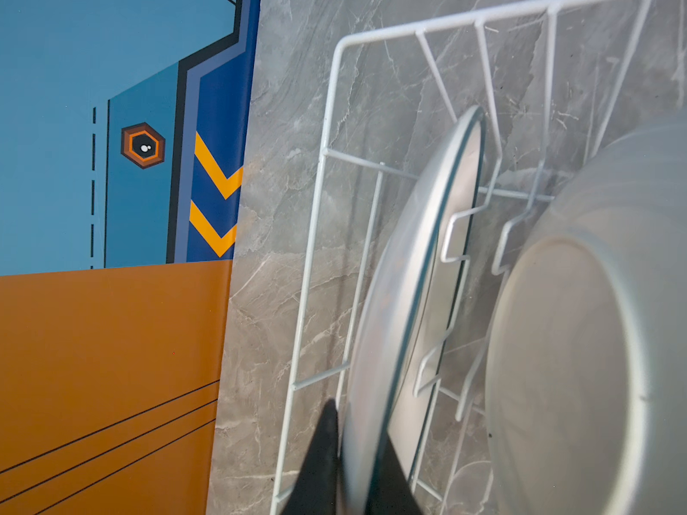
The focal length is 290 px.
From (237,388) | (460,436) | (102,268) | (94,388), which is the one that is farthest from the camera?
(237,388)

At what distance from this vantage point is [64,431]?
35.1cm

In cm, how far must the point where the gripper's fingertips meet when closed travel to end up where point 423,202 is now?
6.9

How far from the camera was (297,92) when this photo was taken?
1.099ft

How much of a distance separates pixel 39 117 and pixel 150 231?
13.8cm

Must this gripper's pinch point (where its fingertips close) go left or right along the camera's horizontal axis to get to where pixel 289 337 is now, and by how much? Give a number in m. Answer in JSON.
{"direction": "left", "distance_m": 0.069}

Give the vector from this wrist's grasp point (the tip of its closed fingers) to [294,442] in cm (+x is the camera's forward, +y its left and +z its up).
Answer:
(27.5, 6.3, -16.8)

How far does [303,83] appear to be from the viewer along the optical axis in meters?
0.328

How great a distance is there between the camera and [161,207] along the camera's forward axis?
369mm

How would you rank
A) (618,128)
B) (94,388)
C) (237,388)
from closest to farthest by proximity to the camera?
(618,128) → (94,388) → (237,388)

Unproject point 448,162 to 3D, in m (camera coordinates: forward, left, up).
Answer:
(0.074, -0.027, 0.023)

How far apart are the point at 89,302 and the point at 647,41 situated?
20.67 inches

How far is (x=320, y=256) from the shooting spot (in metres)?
0.326

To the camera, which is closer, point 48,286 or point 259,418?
point 48,286

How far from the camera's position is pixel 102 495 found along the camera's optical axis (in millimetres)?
405

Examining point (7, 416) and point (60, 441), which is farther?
point (60, 441)

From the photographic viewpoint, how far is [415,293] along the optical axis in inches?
2.64

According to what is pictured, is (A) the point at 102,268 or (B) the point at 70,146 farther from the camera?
(A) the point at 102,268

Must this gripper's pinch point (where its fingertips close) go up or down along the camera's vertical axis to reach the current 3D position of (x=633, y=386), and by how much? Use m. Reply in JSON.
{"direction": "up", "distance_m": 0.020}

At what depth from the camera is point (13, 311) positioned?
29.2 cm

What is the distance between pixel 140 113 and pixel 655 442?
442 mm

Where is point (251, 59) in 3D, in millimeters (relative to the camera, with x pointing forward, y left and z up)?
(401, 127, 257)

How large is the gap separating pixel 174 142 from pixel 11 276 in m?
0.200

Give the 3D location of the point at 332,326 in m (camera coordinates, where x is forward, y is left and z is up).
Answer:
(0.322, 0.013, -0.071)

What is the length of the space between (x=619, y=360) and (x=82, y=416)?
50.8 centimetres

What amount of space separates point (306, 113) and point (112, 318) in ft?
1.073

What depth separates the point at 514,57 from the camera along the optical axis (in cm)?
20.2
